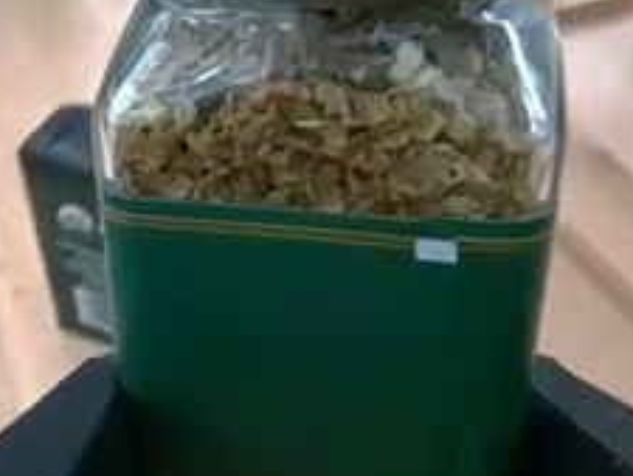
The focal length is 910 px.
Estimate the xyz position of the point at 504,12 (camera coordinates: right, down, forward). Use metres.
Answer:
(0.016, -0.019, 0.080)

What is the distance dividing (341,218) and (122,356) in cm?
2.9

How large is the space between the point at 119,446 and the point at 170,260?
0.019 m

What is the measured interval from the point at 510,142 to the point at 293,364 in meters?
0.028

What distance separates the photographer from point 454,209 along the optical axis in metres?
0.078

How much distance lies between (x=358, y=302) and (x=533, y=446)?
0.027 m

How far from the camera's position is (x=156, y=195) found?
81 mm

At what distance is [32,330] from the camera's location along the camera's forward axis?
0.335 m

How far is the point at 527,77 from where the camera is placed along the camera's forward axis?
8.0 centimetres

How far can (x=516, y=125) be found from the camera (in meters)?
0.078

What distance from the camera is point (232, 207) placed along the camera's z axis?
81 millimetres

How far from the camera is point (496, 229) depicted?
7.9 centimetres

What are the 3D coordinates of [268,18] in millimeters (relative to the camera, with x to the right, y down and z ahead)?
(-4, -18, 76)

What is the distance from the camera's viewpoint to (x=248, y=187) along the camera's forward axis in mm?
80

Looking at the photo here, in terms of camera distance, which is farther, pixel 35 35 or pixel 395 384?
pixel 35 35

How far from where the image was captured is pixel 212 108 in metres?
0.078

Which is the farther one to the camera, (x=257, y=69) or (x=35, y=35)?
(x=35, y=35)

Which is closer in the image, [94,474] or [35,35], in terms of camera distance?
[94,474]

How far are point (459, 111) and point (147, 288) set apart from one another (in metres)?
0.033

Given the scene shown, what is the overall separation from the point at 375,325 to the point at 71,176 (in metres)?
0.216

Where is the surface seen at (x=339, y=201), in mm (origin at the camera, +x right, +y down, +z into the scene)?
(2, -3, 79)
